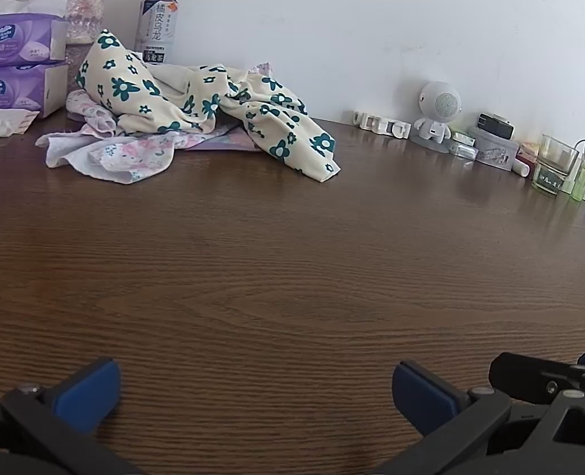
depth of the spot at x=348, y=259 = 11.0 inches
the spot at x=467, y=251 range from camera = 13.5 inches
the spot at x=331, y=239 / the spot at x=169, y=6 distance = 19.9 inches
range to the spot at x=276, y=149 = 17.2 inches
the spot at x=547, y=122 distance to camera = 33.6 inches
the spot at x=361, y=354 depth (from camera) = 7.7 inches
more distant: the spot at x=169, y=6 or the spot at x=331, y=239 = the spot at x=169, y=6
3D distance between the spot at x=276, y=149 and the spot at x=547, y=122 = 30.9 inches
